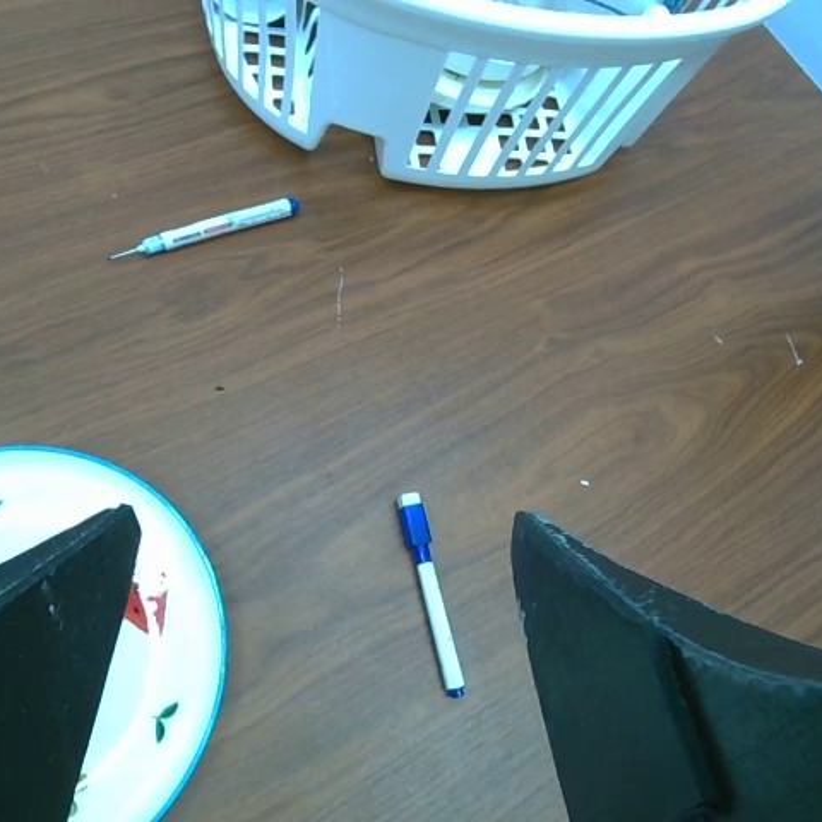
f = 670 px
(1) To land on the sharply focused white-barrelled marker pen at pixel (410, 506), should the white pen at pixel (285, 206) move up or down on screen?
(A) down (B) up
Solution: (A) down
(2) Suppose the gripper slides to the right. Is it moving toward the white pen at pixel (285, 206)?
(A) No (B) Yes
Solution: (A) No
(3) Horizontally, is the gripper to the left or right of the sharply focused white-barrelled marker pen at pixel (410, 506) in the frame?
(A) right (B) left
Solution: (B) left
